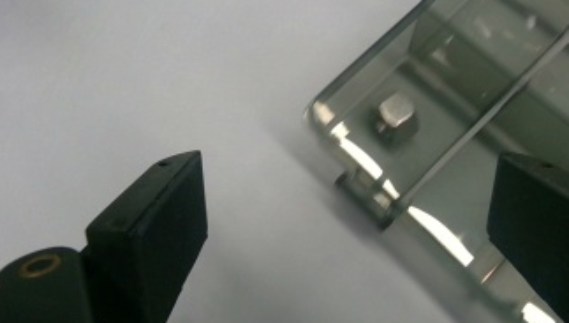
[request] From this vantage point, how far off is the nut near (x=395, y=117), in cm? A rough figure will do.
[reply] 16
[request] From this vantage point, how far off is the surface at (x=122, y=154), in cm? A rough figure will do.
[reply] 19
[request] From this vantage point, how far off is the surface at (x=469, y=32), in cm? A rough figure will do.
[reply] 18
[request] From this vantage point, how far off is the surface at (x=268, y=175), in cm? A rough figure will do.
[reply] 18
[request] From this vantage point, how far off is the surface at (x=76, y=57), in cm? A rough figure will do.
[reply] 21
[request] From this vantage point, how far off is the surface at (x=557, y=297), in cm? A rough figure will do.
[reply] 7
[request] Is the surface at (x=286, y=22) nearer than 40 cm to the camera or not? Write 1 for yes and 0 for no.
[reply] 1
